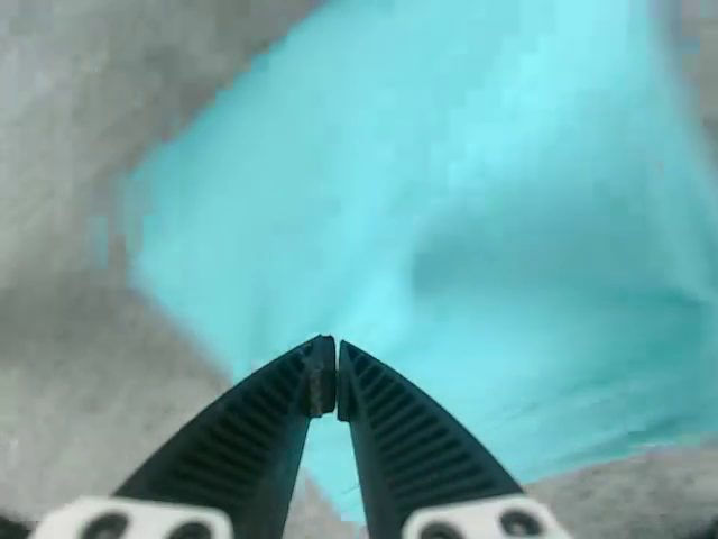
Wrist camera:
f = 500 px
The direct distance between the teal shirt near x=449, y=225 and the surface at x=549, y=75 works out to 53 millimeters.
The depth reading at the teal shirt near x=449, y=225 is 169 millimeters.
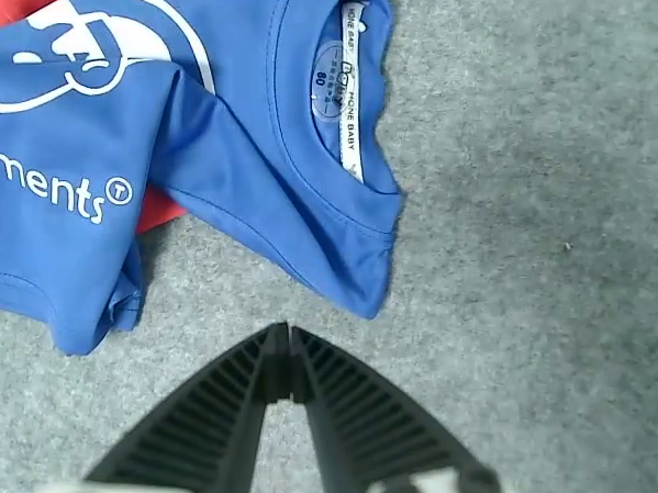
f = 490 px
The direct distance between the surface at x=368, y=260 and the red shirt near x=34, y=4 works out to 198 millimeters.
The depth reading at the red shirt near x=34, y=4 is 228 millimeters.
